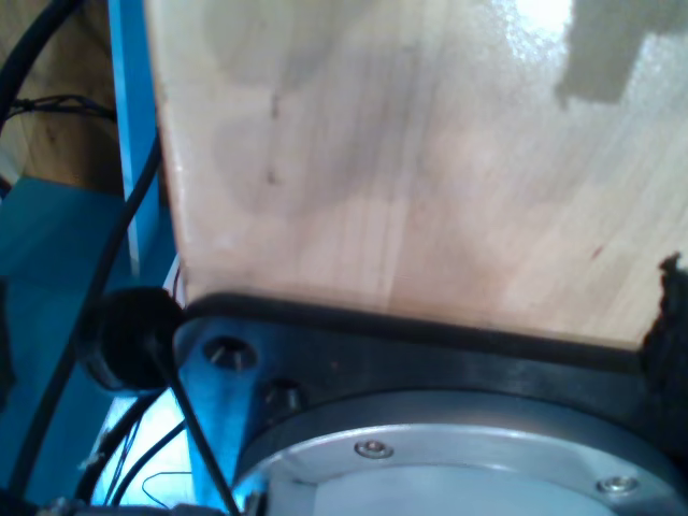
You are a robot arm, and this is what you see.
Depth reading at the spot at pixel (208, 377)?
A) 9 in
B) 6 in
B

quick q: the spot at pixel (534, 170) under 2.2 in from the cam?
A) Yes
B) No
B

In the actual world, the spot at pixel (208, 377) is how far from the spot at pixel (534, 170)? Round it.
3 in.

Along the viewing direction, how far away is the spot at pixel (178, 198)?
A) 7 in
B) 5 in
B

